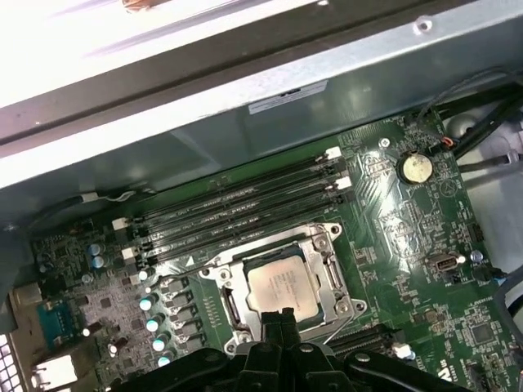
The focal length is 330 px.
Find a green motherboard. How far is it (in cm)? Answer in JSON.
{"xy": [126, 271], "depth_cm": 22.7}
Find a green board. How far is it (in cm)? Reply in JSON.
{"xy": [398, 224], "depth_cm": 22.4}
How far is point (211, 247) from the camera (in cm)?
22.6
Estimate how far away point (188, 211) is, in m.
0.226
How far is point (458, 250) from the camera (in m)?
0.223
